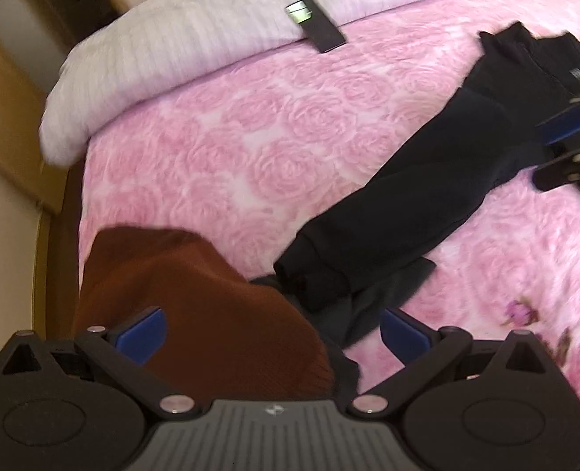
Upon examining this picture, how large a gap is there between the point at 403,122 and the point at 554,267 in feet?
1.121

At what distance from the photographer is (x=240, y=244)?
1.626ft

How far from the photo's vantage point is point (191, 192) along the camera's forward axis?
22.33 inches

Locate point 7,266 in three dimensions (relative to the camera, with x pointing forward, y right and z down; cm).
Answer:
(85.3, -101.2, 10.9)

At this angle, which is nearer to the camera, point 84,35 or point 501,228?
point 501,228

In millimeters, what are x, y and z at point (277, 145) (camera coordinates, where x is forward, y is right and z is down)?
(567, -22, -160)

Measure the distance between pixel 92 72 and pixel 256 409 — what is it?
883mm

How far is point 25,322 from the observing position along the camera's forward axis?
2.821 feet

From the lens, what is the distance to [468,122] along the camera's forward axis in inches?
17.80

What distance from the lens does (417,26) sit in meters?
0.661

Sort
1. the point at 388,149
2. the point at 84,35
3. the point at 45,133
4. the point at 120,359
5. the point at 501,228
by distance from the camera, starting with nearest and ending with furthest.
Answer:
the point at 120,359
the point at 501,228
the point at 388,149
the point at 45,133
the point at 84,35

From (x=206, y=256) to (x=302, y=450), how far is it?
405mm

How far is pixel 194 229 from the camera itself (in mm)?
528

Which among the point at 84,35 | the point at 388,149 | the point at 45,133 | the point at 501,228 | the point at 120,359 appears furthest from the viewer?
the point at 84,35

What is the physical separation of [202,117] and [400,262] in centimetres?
51.0

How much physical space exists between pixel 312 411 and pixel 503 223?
17.74 inches

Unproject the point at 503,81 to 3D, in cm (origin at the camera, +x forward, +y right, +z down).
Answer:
(50.5, 43.3, -30.9)

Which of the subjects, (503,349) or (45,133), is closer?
(503,349)

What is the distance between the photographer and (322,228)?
1.331ft

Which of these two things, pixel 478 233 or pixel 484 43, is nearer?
pixel 478 233

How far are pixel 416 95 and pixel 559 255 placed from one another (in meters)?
0.377

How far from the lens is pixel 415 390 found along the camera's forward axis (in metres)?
0.066

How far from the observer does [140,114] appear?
69.3 cm
